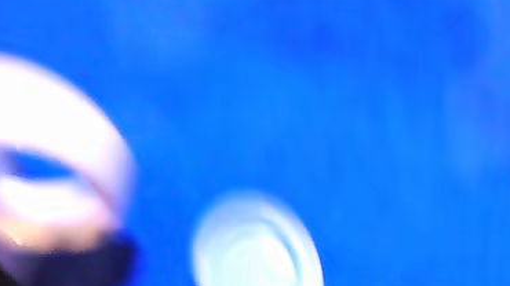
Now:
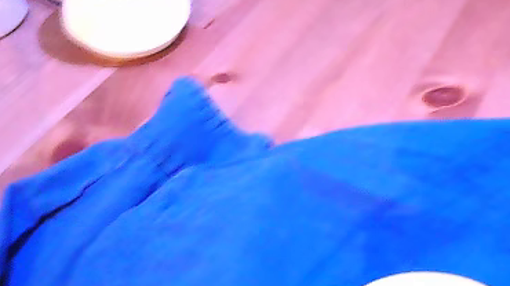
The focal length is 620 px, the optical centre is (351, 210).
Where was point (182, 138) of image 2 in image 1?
out of view
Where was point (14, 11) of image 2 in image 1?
out of view
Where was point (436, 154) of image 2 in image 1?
out of view
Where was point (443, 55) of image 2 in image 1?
out of view
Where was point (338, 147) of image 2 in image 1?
out of view
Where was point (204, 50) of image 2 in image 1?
out of view
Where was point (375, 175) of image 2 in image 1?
out of view
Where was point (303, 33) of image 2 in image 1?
out of view
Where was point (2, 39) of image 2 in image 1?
out of view
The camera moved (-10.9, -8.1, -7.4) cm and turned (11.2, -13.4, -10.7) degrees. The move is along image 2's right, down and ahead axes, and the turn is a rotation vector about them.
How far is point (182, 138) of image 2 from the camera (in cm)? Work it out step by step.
Match in image 1: out of view, so can't triangulate
Estimated depth ≈ 33.7 cm
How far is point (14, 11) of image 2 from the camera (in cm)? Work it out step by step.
Match in image 1: out of view, so can't triangulate
Estimated depth ≈ 44.1 cm
